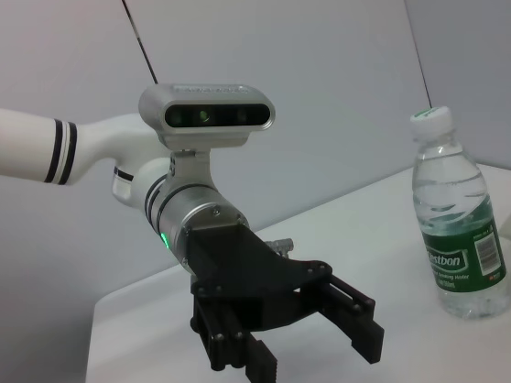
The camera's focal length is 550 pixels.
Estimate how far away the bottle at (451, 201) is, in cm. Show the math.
Actual span ≈ 17.9 cm
Edges: (427, 110), (482, 316)
Span in the image = sqrt((482 - 427)^2 + (316 - 110)^2) = 213 px
Distance from the camera = focal length * actual span / span in the image = 550 * 17.9 / 213 = 46.2 cm
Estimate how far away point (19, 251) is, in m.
0.78
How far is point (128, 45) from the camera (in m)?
0.77
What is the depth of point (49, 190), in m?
0.78
